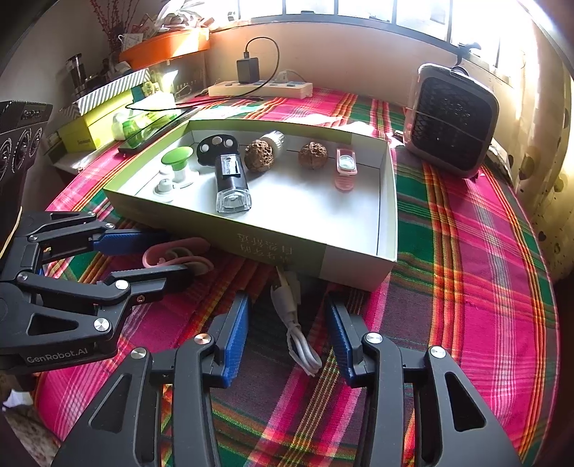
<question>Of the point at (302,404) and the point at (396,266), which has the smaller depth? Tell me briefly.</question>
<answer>The point at (302,404) is the nearer one.</answer>
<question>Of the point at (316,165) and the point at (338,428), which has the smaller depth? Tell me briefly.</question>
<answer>The point at (338,428) is the nearer one.</answer>
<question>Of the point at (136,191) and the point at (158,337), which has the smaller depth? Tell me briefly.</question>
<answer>The point at (158,337) is the nearer one.</answer>
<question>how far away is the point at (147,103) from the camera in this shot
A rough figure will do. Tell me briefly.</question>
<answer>That's 13 in.</answer>
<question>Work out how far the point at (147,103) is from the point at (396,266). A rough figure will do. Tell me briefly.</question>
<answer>Straight line: 20 in.</answer>
